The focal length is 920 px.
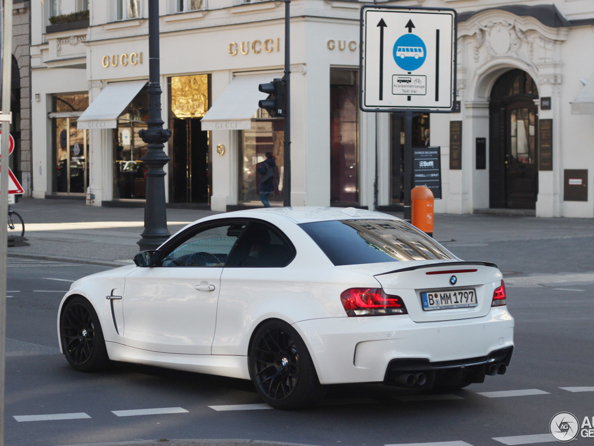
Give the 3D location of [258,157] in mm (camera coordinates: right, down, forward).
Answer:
(-1206, -2054, 28635)

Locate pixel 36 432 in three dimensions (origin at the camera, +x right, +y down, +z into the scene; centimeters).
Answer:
(-163, 131, 575)

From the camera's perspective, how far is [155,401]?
6.64 m

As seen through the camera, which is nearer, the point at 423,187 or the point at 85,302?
the point at 85,302

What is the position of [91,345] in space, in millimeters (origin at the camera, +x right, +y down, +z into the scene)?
(-1711, 1020, 7620)

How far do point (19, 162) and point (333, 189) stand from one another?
17.8 m

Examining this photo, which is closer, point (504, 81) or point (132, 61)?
point (504, 81)

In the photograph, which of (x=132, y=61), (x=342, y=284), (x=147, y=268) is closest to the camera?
(x=342, y=284)

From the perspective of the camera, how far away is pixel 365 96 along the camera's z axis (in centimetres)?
1560

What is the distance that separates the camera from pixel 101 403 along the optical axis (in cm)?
656

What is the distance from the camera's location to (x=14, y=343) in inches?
355

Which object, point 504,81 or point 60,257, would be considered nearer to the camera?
point 60,257

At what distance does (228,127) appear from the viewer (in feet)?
90.3

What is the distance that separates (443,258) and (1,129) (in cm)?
357

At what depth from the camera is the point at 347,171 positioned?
91.3 feet

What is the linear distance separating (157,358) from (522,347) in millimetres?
3637

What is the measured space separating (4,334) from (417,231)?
3638 millimetres

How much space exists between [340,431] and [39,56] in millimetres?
33540

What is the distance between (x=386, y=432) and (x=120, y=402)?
201 centimetres

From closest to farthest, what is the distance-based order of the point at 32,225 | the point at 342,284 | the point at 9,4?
the point at 9,4 < the point at 342,284 < the point at 32,225

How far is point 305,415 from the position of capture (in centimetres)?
613

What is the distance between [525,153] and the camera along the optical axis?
2635 centimetres

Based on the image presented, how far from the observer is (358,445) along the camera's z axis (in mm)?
5424
